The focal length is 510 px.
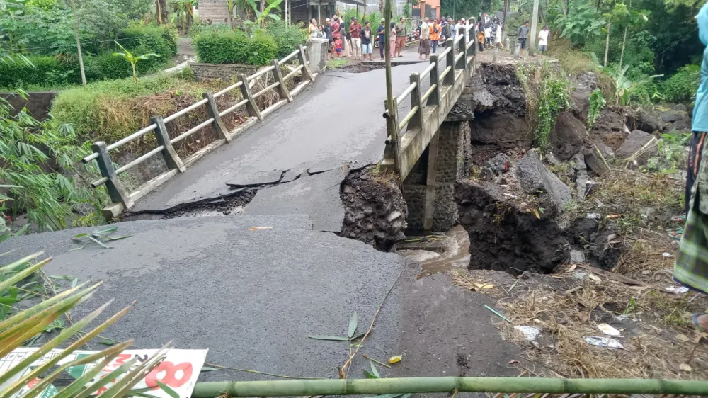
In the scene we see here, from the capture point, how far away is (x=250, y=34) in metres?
17.3

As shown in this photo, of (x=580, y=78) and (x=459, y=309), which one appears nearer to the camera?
(x=459, y=309)

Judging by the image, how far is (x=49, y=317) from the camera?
1.39 metres

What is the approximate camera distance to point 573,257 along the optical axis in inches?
304

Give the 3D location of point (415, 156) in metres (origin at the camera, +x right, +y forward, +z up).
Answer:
(0.95, 7.90, 0.66)

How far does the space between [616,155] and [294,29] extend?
10.4 meters

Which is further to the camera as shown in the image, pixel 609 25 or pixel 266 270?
pixel 609 25

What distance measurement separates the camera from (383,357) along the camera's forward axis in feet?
10.4

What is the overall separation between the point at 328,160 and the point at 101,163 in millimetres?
3058

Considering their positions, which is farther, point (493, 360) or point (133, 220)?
point (133, 220)

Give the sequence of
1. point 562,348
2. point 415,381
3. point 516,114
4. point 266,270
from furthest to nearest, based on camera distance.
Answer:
point 516,114, point 266,270, point 562,348, point 415,381

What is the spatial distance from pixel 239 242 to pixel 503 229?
5.83m

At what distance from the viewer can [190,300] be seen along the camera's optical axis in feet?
12.7

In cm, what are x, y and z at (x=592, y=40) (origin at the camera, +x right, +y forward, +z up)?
(937, 2006, 625)

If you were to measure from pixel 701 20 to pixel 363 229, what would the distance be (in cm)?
384

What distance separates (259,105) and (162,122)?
457 centimetres

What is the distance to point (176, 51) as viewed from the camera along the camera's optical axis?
63.4ft

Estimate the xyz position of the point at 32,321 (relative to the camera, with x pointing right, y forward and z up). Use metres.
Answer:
(-0.87, 1.37, -0.33)

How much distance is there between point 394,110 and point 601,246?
136 inches

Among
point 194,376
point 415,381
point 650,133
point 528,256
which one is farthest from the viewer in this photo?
point 650,133

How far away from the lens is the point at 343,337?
11.0 feet

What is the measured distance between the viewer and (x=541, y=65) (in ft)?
49.7

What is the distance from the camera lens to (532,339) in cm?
339
